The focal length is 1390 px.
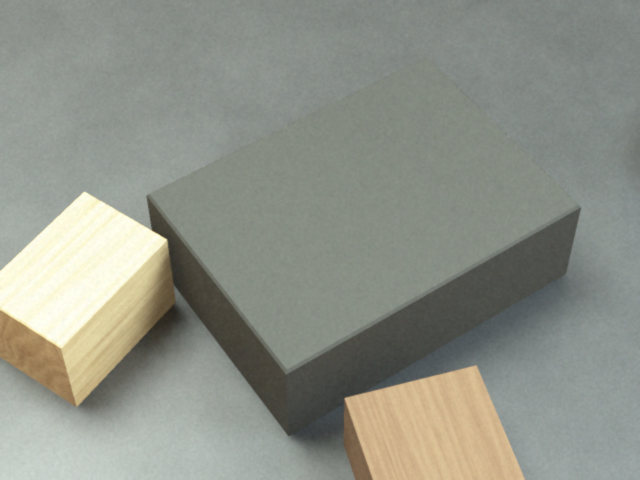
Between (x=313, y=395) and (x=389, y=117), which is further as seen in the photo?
(x=389, y=117)

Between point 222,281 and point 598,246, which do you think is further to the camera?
point 598,246

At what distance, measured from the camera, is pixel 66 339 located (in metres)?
0.40

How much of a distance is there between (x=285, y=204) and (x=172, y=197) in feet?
0.12

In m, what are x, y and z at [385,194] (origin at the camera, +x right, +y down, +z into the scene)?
(0.020, -0.014, 0.433)

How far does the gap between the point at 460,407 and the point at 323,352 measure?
4.2 centimetres

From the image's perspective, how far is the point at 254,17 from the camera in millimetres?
535

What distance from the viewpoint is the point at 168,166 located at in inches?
19.21

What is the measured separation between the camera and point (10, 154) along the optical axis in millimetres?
492

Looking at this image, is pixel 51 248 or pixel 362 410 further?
pixel 51 248

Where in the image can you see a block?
[82,297]

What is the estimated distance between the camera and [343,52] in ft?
1.72

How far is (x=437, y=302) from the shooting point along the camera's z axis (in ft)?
1.37

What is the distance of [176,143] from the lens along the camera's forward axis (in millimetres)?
495

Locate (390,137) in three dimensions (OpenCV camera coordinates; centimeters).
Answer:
(2.3, -3.3, 44.7)

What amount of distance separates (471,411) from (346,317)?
0.04m

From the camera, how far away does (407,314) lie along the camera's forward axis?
0.41 metres

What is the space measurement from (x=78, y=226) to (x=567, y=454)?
0.16 metres
